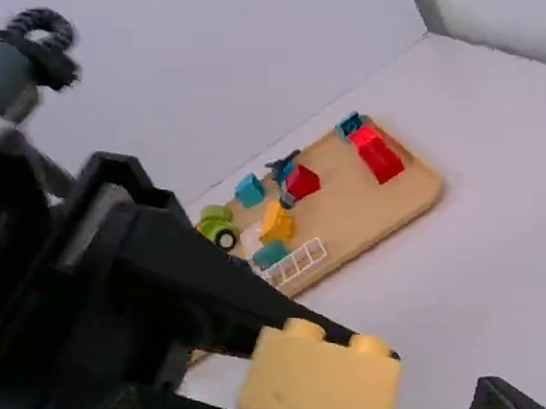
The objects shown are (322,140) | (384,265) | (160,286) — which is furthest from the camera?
(322,140)

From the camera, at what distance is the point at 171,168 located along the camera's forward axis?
797 millimetres

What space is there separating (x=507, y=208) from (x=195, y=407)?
35.1 centimetres

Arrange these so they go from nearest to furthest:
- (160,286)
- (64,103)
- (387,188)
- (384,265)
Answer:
(160,286), (384,265), (387,188), (64,103)

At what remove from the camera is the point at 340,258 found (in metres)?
0.446

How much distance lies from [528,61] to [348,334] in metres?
0.533

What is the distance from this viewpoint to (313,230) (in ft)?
1.717

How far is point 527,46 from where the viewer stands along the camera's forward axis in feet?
1.855

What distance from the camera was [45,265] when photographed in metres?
0.127

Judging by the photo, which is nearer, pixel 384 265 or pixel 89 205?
pixel 89 205

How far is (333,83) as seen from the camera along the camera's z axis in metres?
0.776

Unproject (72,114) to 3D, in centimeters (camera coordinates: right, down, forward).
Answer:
(-30.1, -13.5, 73.7)

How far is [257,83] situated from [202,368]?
0.463 meters

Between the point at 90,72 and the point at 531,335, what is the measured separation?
0.668 metres

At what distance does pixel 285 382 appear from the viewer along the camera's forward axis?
10.5cm

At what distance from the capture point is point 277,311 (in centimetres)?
12.3

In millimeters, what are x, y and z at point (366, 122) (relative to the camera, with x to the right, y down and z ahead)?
(124, -107, 624)

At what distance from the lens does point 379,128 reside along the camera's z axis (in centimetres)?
59.8

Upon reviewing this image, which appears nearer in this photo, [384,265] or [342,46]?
[384,265]

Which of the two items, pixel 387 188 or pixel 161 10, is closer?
pixel 387 188

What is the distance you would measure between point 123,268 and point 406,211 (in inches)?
14.47

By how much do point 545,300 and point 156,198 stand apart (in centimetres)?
26.9

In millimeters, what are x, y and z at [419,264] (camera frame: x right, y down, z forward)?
(125, 51, 393)
